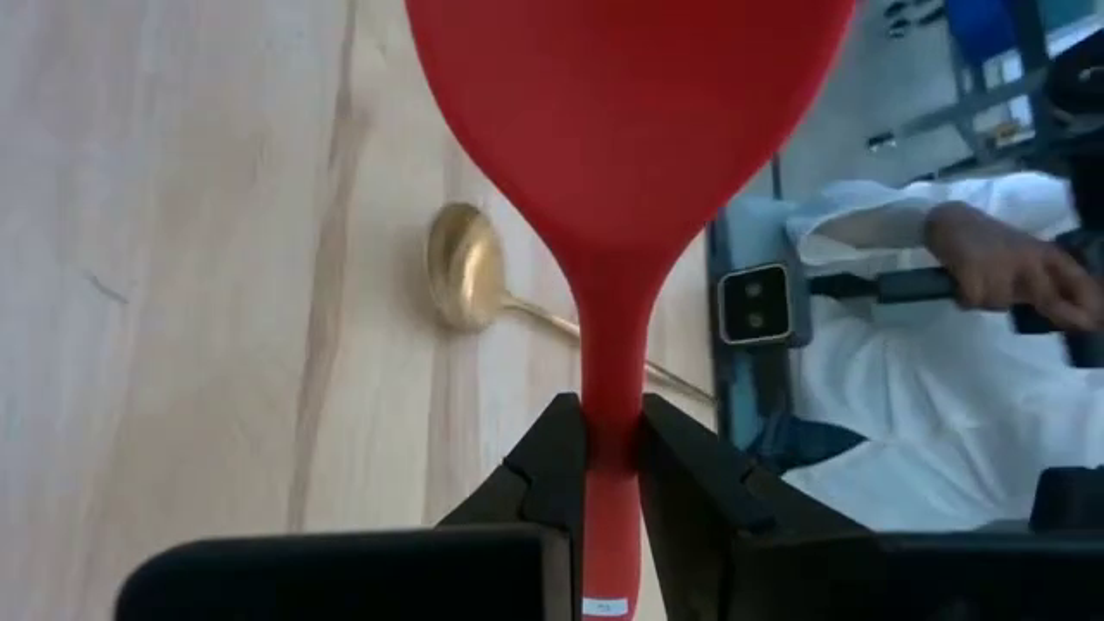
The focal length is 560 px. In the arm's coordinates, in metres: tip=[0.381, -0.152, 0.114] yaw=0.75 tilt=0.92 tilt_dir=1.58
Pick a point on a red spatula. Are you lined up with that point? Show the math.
Red spatula: at (613, 452)
Spot straight below the gripper: (368, 441)
Gap right in the picture ≈ -0.010 m (measured in the arm's xy plane; from this camera angle, the point appears right of the landing spot)
Gap up in the picture ≈ -0.008 m
Picture right, in the arm's axes = (cos(yaw), sin(yaw)) = (cos(0.75), sin(0.75)) = (0.732, 0.682)
Picture up, in the arm's axes = (-sin(yaw), cos(yaw)) = (-0.682, 0.732)
Move = gap right · picture right + gap up · picture up = -0.010 · (0.732, 0.682) + (-0.008) · (-0.682, 0.732) = (-0.002, -0.013) m
Target = tip + move = (0.381, -0.152) + (-0.002, -0.013) = (0.379, -0.165) m
Length of the move = √((-0.002)² + (-0.013)²) = 0.013 m
Lined up (within 0.02 m)? 0.013 < 0.02, so yes
